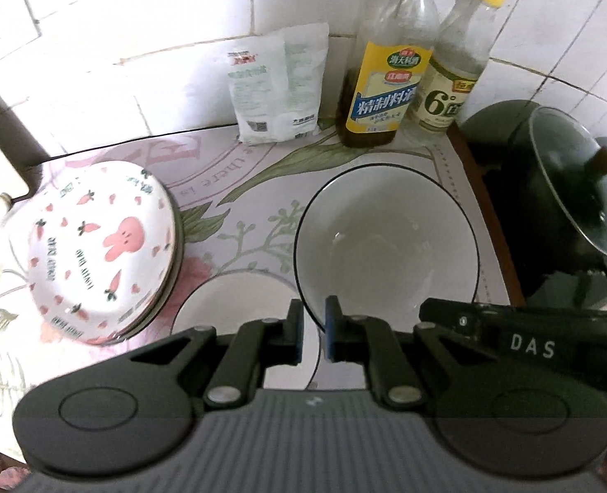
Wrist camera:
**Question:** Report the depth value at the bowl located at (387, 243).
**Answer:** Close to 19.9 centimetres.

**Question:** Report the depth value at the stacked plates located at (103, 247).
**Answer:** Close to 29.3 centimetres.

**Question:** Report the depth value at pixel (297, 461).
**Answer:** Close to 4.4 centimetres.

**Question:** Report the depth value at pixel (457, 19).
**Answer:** Close to 23.4 centimetres.

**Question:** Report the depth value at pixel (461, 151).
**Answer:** Close to 40.0 centimetres.

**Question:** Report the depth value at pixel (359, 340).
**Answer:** Close to 9.5 centimetres.

